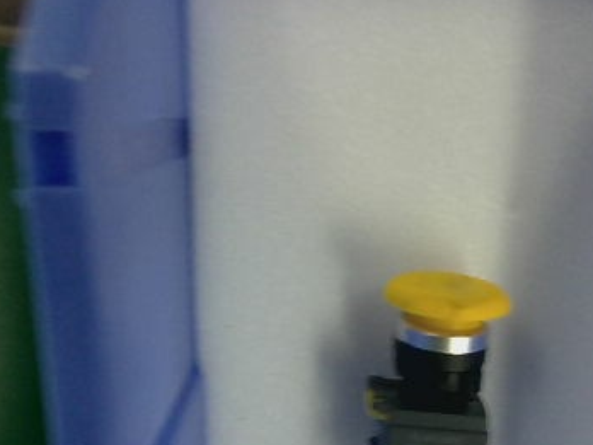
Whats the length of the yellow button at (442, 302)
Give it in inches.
1.6 inches.

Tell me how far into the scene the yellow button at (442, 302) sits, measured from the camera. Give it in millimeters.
264 millimeters from the camera.

